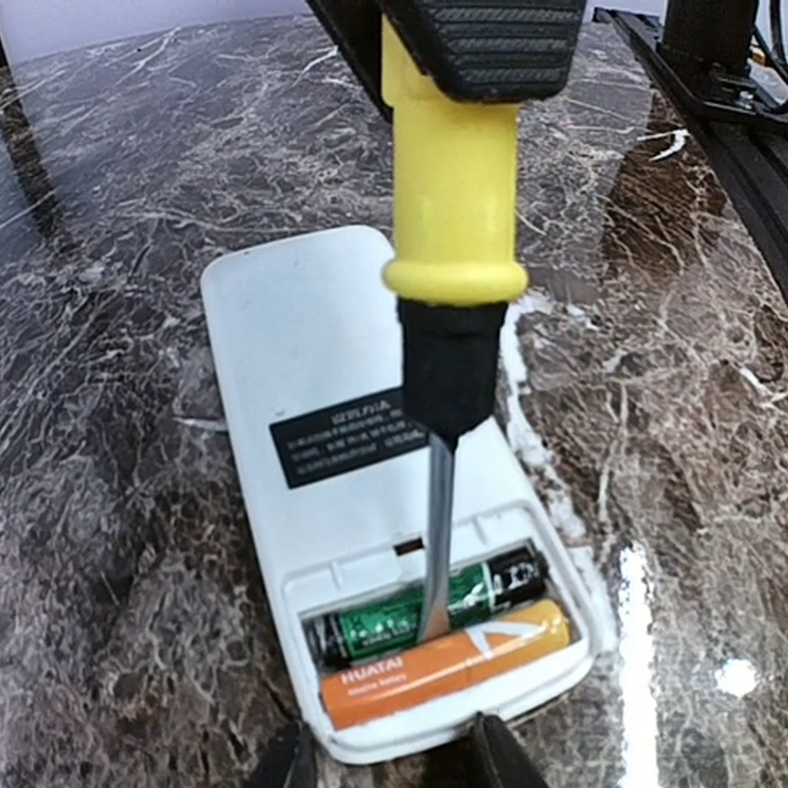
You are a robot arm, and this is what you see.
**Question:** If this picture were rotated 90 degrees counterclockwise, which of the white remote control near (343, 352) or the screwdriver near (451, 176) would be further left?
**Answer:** the screwdriver

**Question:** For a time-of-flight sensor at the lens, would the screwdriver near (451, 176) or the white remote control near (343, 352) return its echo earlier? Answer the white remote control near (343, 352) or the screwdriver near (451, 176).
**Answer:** the screwdriver

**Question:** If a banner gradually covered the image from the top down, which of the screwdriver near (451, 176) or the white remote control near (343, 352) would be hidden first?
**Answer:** the screwdriver

